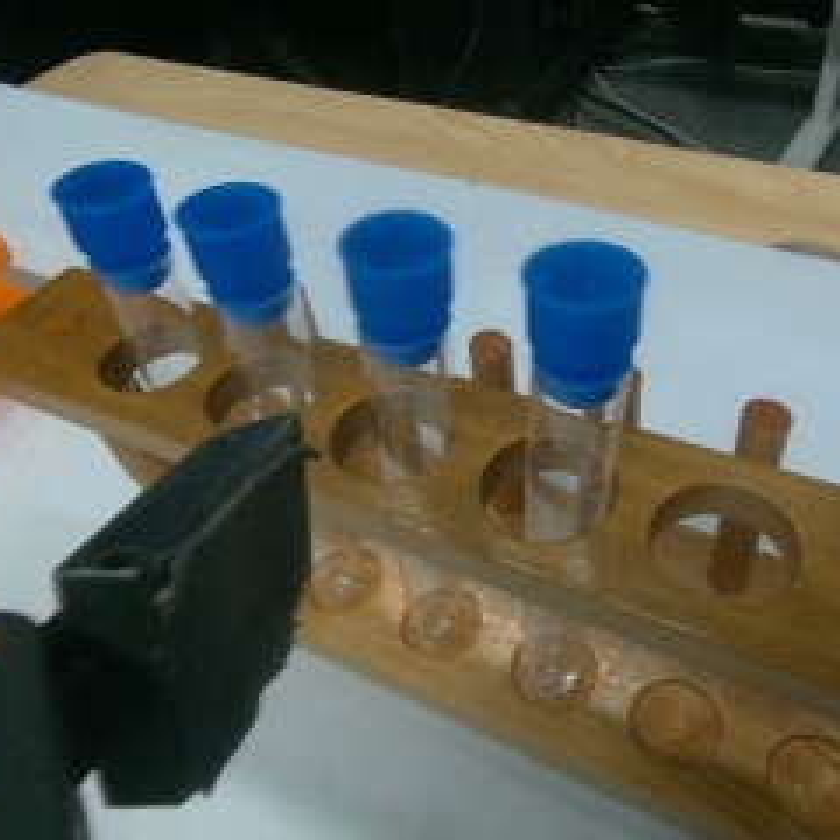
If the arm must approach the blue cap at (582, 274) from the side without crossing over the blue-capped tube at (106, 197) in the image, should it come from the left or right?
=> right
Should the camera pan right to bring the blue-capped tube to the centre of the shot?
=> no
